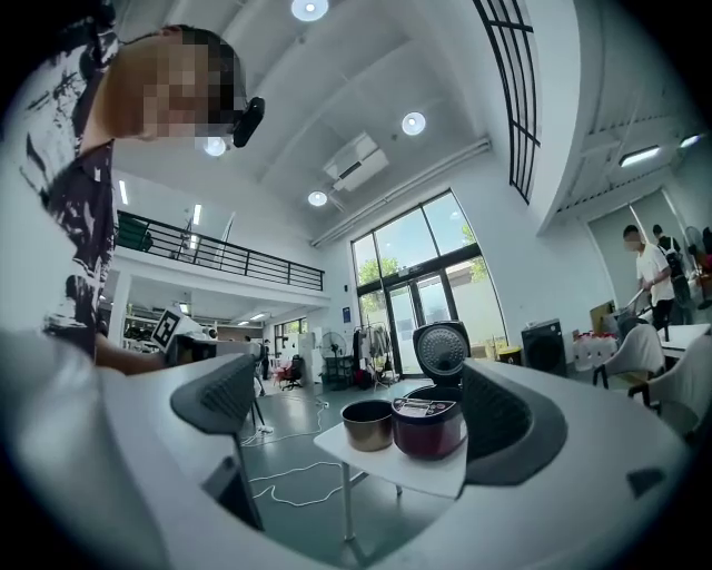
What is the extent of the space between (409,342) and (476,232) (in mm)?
3000

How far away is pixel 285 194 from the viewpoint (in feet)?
16.709

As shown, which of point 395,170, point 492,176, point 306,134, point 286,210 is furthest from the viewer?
point 286,210

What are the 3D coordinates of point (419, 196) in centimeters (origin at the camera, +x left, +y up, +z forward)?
(-177.2, 225.7, 407.0)

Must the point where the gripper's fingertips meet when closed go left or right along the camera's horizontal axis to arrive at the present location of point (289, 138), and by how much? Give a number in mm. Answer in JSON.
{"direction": "left", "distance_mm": 1707}

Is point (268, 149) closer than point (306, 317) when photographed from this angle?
Yes

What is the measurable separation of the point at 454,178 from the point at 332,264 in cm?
458.4

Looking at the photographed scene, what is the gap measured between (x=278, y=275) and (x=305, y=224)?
241.0 cm

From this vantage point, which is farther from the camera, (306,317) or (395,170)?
(306,317)

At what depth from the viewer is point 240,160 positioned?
372.5 centimetres

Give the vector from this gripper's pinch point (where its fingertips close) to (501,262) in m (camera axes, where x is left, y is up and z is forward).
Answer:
(-2.915, 0.413, 2.577)

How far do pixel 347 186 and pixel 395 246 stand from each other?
2194 millimetres

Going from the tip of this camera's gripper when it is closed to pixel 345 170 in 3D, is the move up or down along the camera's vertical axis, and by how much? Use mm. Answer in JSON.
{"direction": "up", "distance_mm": 2550}

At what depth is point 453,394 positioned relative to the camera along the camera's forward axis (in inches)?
21.90

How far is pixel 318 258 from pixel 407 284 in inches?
139.01

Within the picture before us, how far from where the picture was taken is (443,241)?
3.817 meters

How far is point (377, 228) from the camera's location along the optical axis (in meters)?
5.260

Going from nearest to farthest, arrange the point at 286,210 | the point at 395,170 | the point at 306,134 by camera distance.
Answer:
the point at 306,134
the point at 395,170
the point at 286,210

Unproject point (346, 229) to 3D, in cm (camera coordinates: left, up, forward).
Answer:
(24.9, 167.5, 541.8)

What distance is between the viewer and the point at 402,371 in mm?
3858

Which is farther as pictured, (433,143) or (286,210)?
(286,210)

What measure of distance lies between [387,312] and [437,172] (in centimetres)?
391.0

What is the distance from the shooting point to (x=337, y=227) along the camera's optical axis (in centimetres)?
533.0

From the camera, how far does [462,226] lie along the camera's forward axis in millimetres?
3536

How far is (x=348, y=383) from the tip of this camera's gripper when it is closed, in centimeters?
465.2

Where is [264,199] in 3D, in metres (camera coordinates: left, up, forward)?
(3.021, 2.712, 4.942)

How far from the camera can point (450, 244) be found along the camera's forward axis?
3694 mm
